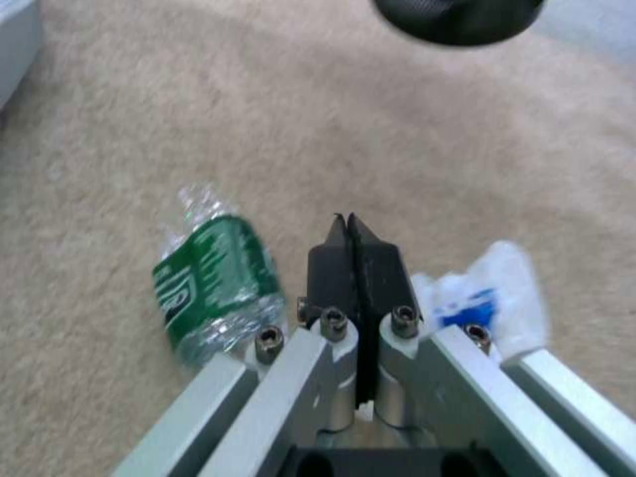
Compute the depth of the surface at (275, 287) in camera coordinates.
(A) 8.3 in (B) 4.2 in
A
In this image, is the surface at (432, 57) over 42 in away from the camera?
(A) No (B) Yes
A
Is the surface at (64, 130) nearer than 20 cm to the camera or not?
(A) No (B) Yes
A
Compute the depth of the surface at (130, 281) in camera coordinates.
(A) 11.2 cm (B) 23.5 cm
B
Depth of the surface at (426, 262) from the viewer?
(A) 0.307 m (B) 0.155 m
A
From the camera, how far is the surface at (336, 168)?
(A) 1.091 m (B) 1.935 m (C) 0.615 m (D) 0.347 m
D
